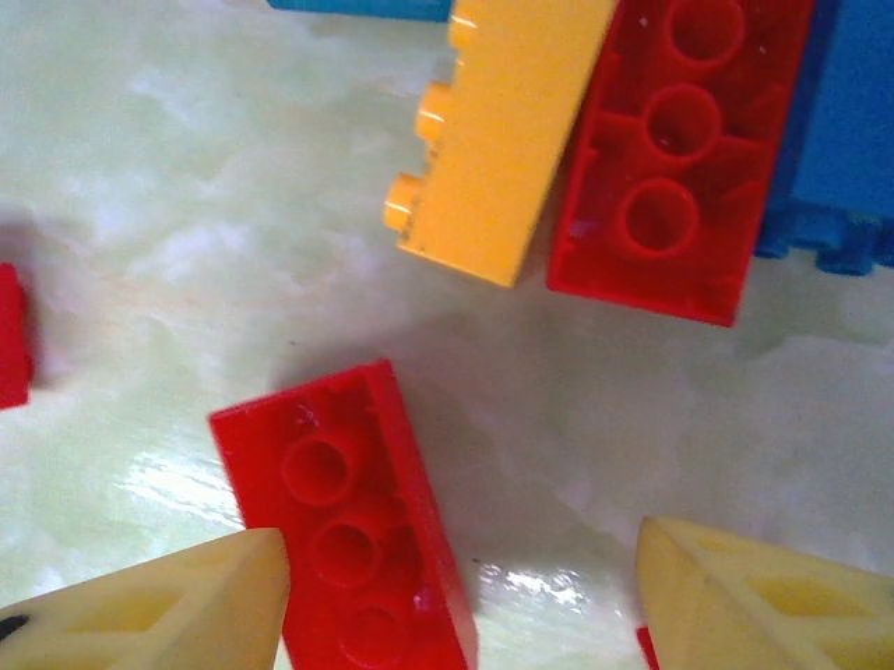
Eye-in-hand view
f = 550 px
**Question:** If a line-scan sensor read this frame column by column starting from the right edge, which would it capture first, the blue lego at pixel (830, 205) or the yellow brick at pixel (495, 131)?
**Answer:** the blue lego

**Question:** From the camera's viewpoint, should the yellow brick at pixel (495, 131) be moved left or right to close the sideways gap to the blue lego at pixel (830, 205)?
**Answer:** right

